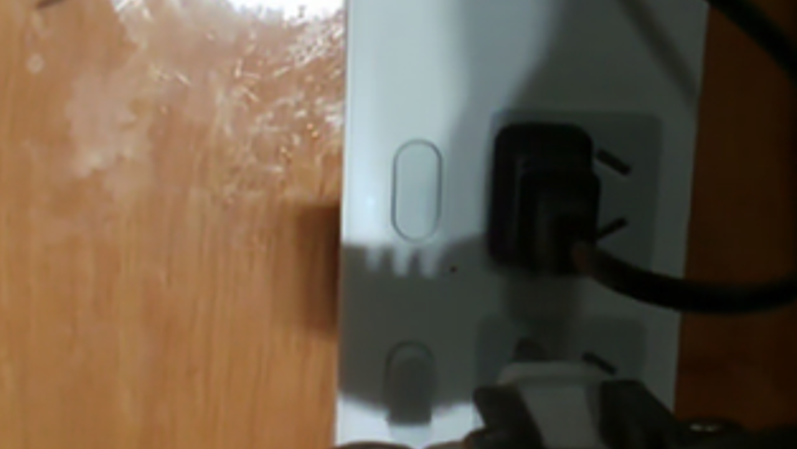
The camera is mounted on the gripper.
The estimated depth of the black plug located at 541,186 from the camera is 0.21m.
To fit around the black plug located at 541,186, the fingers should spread 0.02m.
